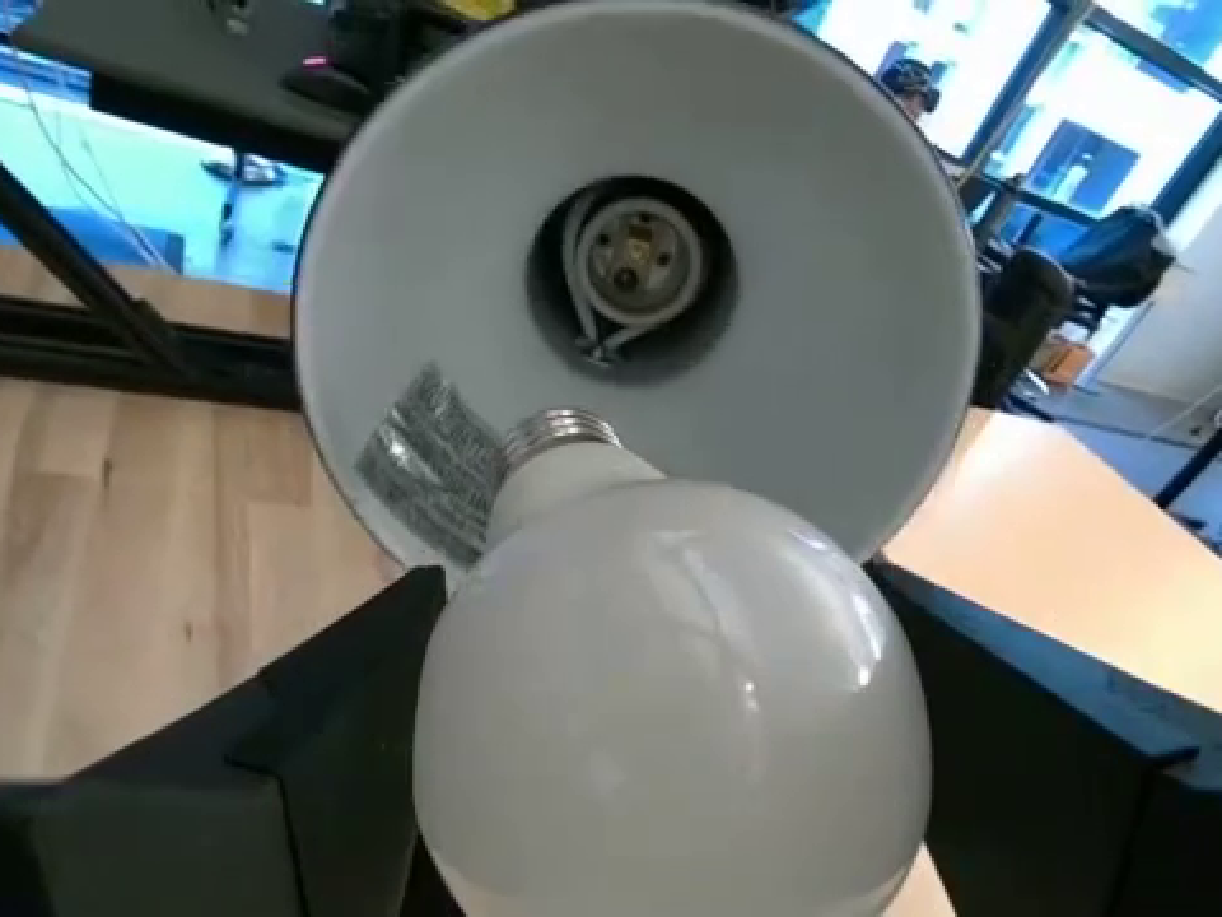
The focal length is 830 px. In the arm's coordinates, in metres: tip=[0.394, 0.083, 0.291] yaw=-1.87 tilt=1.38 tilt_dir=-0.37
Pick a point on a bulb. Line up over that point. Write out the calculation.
Bulb: pixel (673, 734)
Spot straight below the gripper: below the image
Offset right in the image ≈ -0.008 m
Offset up in the image ≈ -0.035 m, after correcting for the viewing angle (in raw pixels, the point is above the landing spot)
Image right, in the arm's axes = (cos(yaw), sin(yaw)) = (cos(-1.87), sin(-1.87)) = (-0.295, -0.956)
Image up, in the arm's axes = (-sin(yaw), cos(yaw)) = (0.956, -0.295)
Move = offset right × image right + offset up × image up = -0.008 × (-0.295, -0.956) + (-0.035) × (0.956, -0.295) = (-0.031, 0.018) m
Target = tip + move = (0.394, 0.083) + (-0.031, 0.018) = (0.363, 0.101) m
Distance to move = √((-0.031)² + 0.018²) = 0.036 m
Already lined up (within 0.02 m)? 0.036 ≥ 0.02, so no
